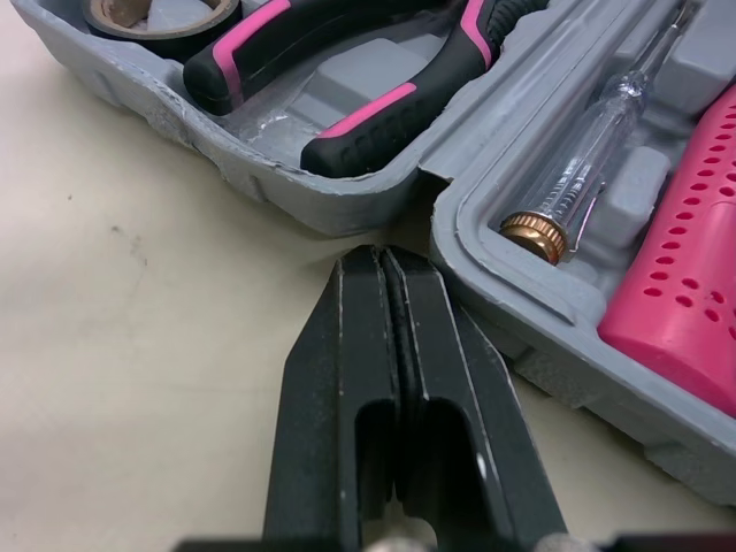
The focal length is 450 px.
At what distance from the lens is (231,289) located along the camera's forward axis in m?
0.10

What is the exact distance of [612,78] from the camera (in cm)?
12.0

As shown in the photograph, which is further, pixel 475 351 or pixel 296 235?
pixel 296 235

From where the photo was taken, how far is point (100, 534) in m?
0.08

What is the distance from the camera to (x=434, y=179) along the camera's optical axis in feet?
0.29

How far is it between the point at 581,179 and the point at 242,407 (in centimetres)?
8.7

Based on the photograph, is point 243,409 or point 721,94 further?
point 721,94

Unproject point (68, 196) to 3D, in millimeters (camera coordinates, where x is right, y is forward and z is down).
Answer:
(-78, 116, -21)

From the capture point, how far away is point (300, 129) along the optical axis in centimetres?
12.0

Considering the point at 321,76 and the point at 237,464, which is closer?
the point at 237,464

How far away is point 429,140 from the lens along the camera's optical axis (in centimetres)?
8.8

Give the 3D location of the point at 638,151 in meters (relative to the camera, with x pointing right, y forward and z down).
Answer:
(0.065, 0.106, -0.030)

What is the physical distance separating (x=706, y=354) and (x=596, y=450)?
2.9 cm

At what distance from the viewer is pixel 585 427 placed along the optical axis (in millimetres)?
89

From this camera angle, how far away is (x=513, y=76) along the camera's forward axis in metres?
0.10

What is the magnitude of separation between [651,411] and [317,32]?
0.12m

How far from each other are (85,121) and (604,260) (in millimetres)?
145
